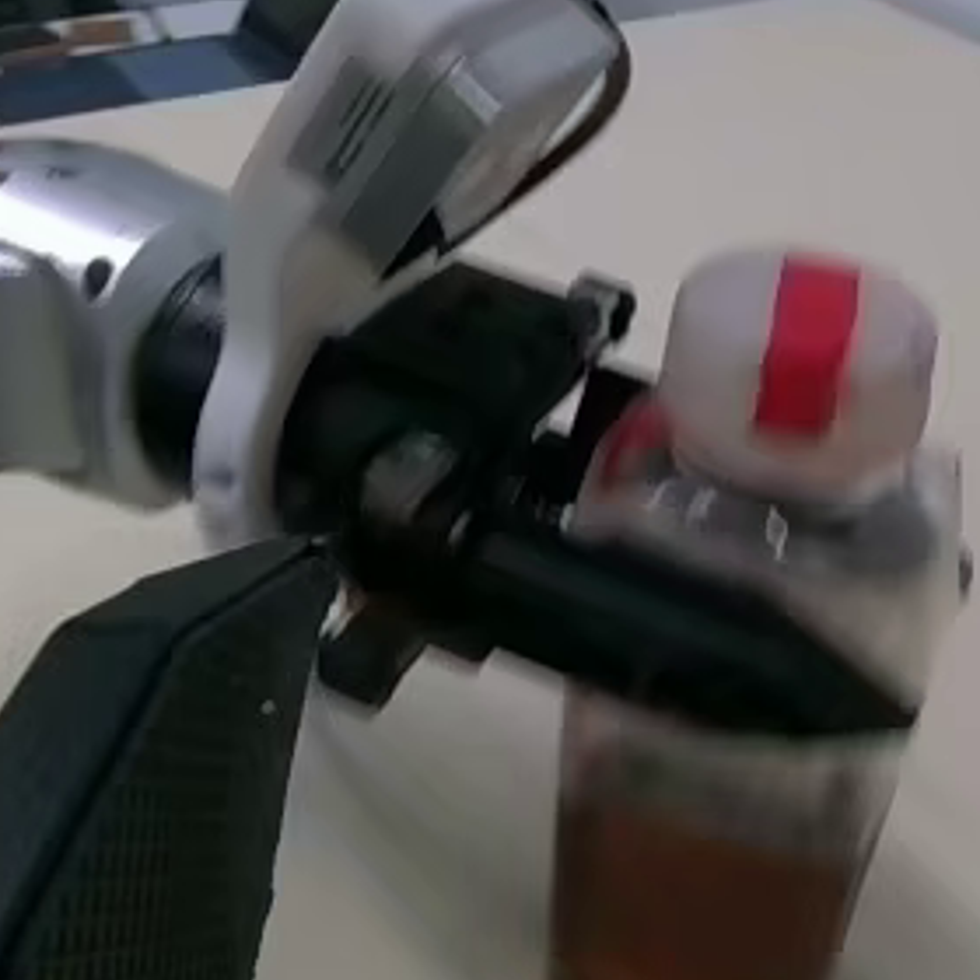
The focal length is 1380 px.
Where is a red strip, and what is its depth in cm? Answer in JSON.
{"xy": [820, 292], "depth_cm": 21.0}
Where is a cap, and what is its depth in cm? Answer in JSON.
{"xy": [796, 376], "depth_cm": 20.0}
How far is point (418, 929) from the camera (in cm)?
29.9
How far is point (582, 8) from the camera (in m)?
0.217
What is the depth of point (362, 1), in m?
0.195
